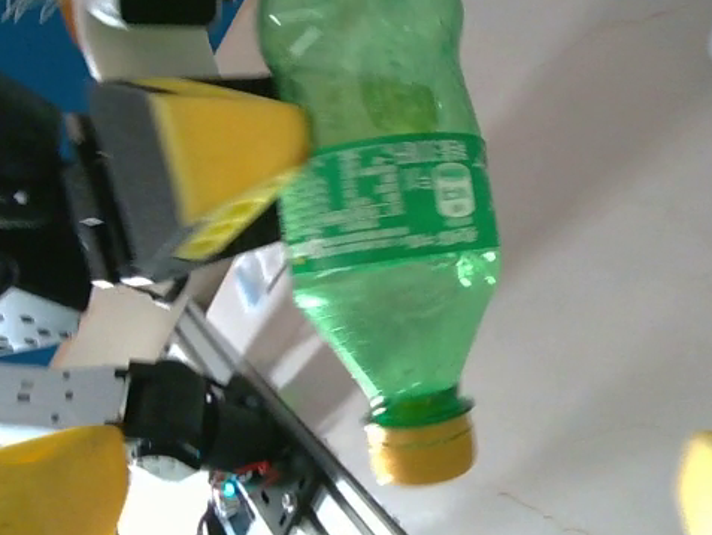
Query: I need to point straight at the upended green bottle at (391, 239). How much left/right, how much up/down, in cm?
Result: 0.3 cm left, 0.7 cm up
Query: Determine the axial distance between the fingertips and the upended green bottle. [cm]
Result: 6.5 cm
